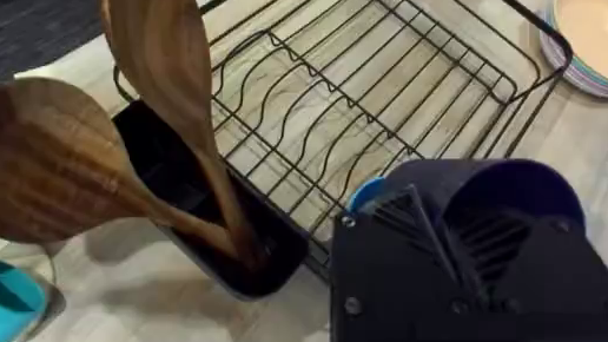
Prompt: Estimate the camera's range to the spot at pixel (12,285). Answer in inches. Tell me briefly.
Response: Roughly 12.2 inches from the viewpoint.

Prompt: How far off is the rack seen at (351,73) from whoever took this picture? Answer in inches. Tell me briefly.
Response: 20.0 inches from the camera.

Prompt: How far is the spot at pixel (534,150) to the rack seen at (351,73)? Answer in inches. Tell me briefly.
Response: Approximately 9.8 inches.

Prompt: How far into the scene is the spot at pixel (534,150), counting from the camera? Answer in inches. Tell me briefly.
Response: Somewhere near 20.6 inches.

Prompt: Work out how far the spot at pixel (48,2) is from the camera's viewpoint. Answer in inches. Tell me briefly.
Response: About 57.3 inches from the camera.

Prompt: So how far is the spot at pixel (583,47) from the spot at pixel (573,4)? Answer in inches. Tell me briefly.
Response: About 2.8 inches, straight-line.

